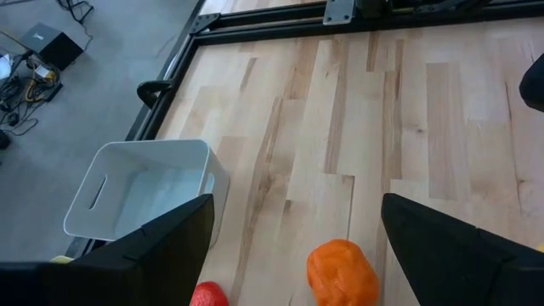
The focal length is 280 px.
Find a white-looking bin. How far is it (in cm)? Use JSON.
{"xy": [148, 175], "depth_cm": 46.0}
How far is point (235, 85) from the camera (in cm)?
51.1
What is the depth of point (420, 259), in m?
0.083
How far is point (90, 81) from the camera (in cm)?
237.3
